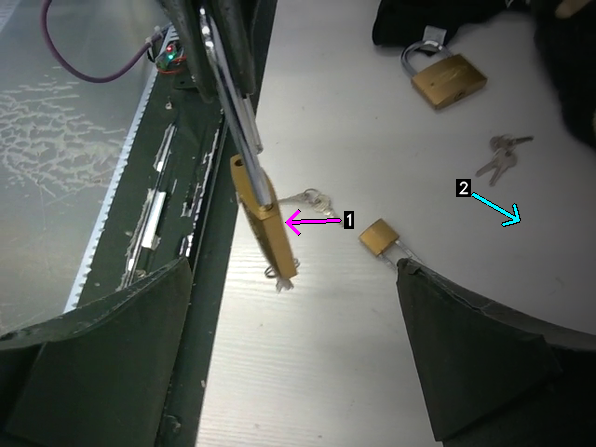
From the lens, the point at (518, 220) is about 34.1 centimetres away.
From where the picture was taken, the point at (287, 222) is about 38.4 centimetres away.
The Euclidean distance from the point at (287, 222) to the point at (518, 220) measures 22.4 centimetres.
